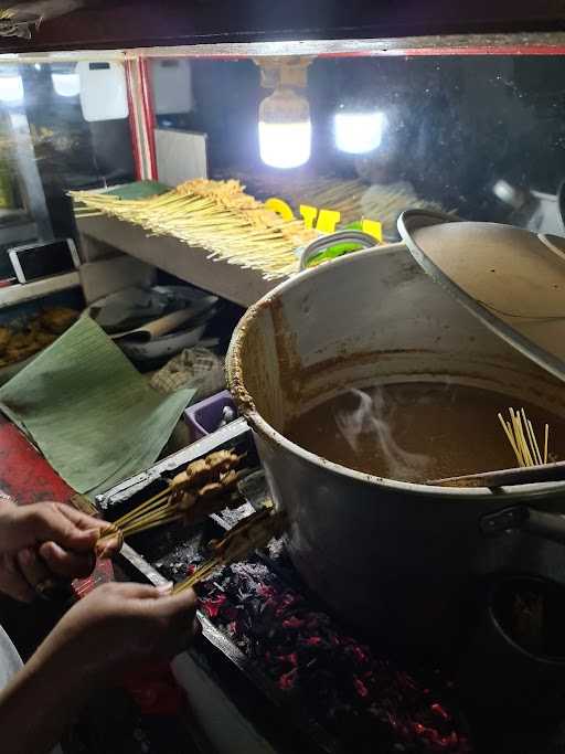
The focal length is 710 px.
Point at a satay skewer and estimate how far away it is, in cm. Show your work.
Location: (181, 495)
Endpoints: (98, 543), (245, 455)
Apparent span = √((245 - 98)² + (543 - 455)²) = 171 px
Actual span ≈ 19.0 cm
Depth = focal length × actual span / apparent span = 710 × 19.0 / 171 = 78.9 cm
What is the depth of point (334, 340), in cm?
101.1
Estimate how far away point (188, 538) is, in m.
1.010
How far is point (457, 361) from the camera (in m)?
1.048
